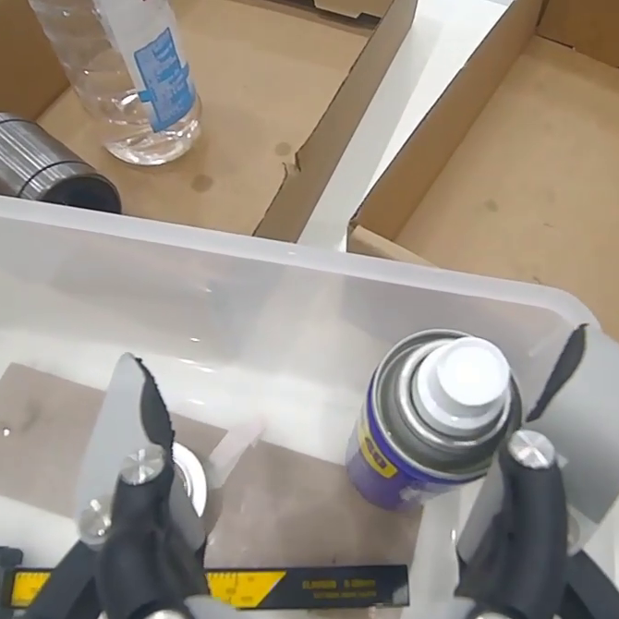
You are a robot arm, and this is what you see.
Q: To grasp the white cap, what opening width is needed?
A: 0.025 m.
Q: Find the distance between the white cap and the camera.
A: 0.102 m.
